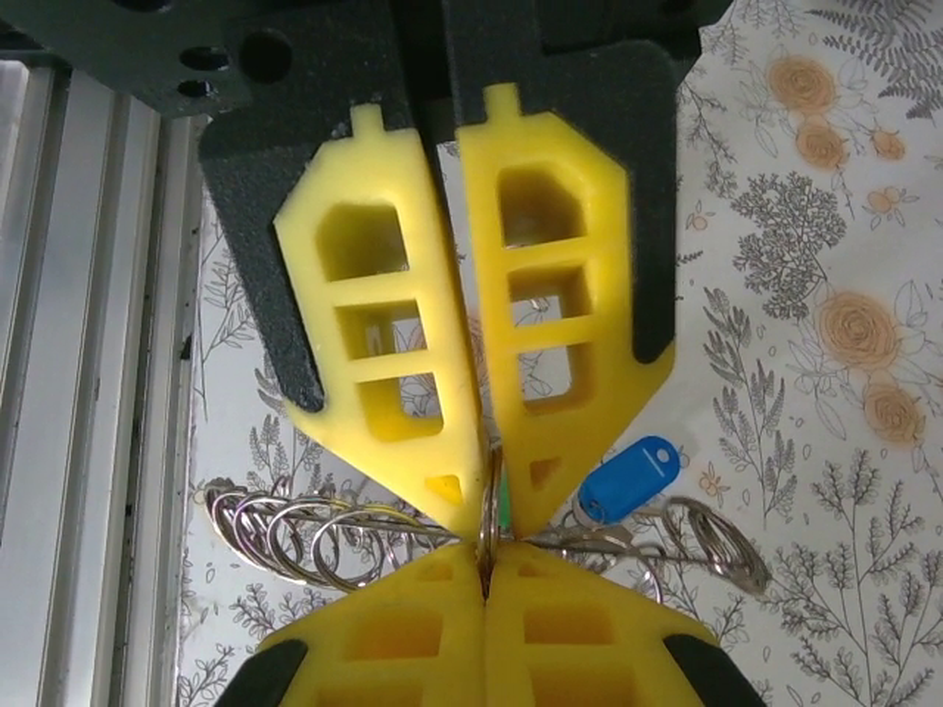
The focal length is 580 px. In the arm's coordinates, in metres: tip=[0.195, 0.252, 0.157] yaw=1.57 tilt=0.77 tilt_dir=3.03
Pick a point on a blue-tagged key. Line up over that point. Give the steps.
Blue-tagged key: pixel (637, 475)
Going straight down, the gripper lands at: (442, 558)
Error right in the image ≈ 0.078 m
Error up in the image ≈ 0.030 m
Image right, in the arm's axes = (cos(yaw), sin(yaw)) = (cos(1.57), sin(1.57)) = (0.001, 1.000)
Image up, in the arm's axes = (-sin(yaw), cos(yaw)) = (-1.000, 0.001)
Move = error right × image right + error up × image up = 0.078 × (0.001, 1.000) + 0.030 × (-1.000, 0.001) = (-0.030, 0.078) m
New position = tip + move = (0.195, 0.252) + (-0.030, 0.078) = (0.165, 0.330) m
Length of the move = √((-0.030)² + 0.078²) = 0.084 m
Lined up before the move (within 0.02 m)? 0.084 ≥ 0.02, so no
